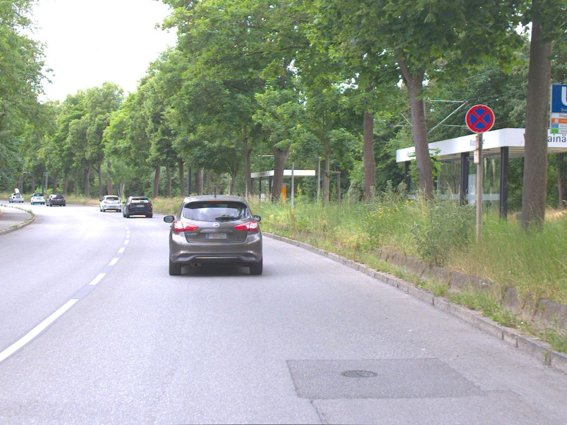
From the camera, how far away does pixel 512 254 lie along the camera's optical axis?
15.8m

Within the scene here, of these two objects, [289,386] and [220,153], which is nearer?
[289,386]

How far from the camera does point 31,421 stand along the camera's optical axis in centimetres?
842

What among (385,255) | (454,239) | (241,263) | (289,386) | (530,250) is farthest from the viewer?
(385,255)

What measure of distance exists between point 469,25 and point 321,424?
9318 mm

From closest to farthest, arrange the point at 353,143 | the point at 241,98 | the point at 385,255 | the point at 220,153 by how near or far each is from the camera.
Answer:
the point at 385,255 < the point at 353,143 < the point at 241,98 < the point at 220,153

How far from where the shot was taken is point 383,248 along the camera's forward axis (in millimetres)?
25171

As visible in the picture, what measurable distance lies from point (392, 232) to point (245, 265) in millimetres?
4081

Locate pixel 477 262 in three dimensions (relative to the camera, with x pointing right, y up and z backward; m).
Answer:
(2.76, -0.71, -17.31)

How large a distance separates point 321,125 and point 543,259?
30.6 m

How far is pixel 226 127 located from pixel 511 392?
51.2 m

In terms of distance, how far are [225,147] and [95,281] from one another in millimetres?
50062

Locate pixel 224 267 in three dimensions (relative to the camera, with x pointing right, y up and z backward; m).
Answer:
(-1.09, -1.02, -22.45)

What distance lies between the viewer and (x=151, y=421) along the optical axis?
329 inches

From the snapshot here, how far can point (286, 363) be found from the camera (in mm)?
11453

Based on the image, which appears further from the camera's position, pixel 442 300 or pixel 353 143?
pixel 353 143

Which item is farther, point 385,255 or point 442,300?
point 385,255

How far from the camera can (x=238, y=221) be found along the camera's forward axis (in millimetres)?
21896

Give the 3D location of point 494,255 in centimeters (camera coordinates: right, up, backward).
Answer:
(288, -58, -1657)

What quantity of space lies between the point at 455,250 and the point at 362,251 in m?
7.79

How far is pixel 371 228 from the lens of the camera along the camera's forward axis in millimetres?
30123

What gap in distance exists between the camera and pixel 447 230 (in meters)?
19.9

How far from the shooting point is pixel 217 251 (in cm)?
2168
